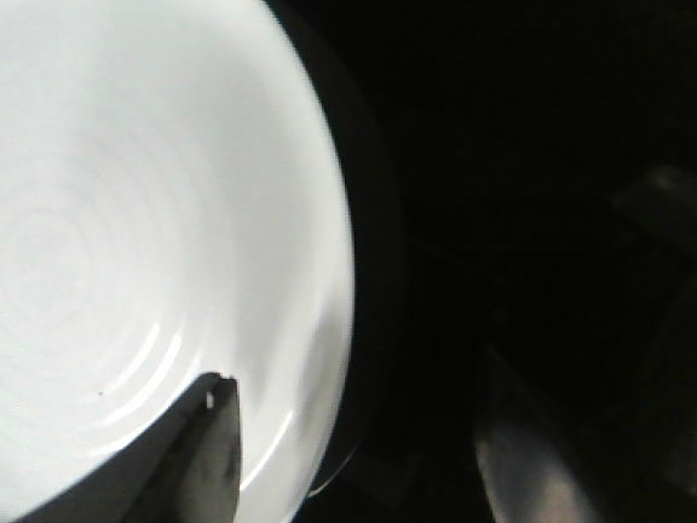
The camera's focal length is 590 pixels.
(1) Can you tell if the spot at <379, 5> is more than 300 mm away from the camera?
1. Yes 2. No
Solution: 2.
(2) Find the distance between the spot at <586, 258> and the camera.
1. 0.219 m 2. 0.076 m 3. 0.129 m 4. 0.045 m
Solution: 3.
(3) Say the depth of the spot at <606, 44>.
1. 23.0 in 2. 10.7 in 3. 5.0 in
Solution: 3.
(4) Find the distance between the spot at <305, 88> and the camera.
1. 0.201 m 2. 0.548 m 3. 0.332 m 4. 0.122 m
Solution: 4.
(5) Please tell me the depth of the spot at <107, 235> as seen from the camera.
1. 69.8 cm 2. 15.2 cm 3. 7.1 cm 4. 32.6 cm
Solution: 2.
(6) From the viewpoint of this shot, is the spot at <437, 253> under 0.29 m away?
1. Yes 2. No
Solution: 1.
